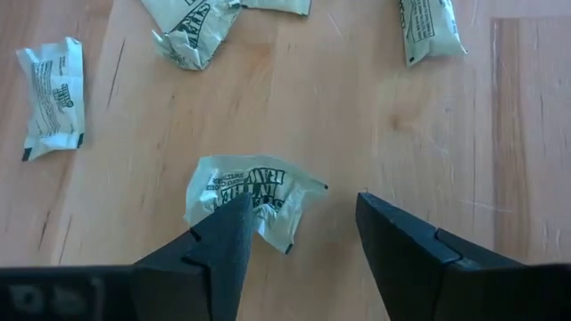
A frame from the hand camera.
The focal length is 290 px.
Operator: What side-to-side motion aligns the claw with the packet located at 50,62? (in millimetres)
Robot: 127 millimetres to the left
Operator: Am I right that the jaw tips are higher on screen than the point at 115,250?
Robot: yes
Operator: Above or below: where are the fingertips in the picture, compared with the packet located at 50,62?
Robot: below
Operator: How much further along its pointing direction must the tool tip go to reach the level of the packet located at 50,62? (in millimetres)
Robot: 55 millimetres
